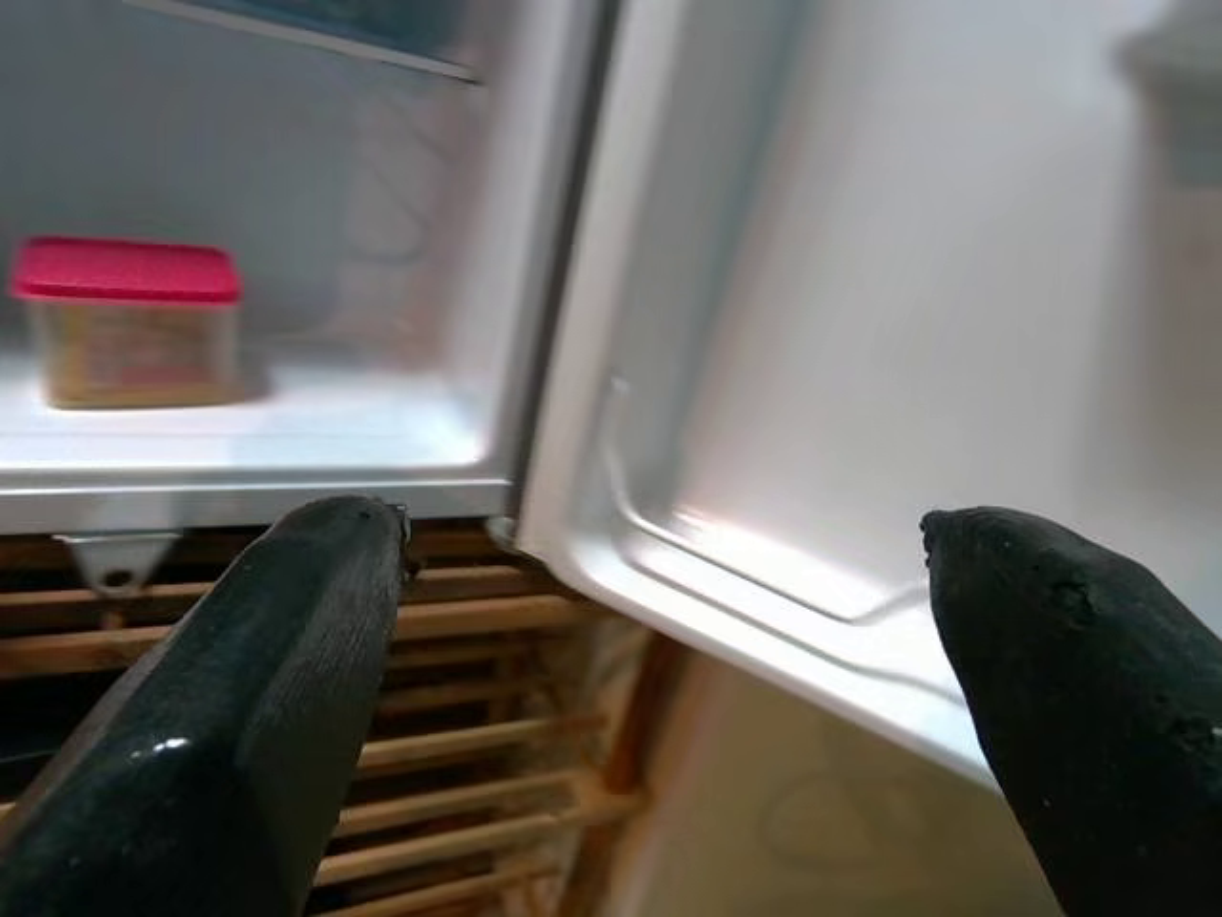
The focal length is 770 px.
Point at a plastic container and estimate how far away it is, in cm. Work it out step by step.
Pixel: (123, 323)
Opposite edges: (127, 241), (127, 407)
Size in the image = 407 - 241 = 166 px
Physical size ~ 8.2 cm
Distance = focal length * physical size / size in the image = 770 * 8.2 / 166 = 38.0 cm
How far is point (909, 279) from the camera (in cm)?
27.0
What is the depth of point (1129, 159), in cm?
23.3
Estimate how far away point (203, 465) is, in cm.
36.3
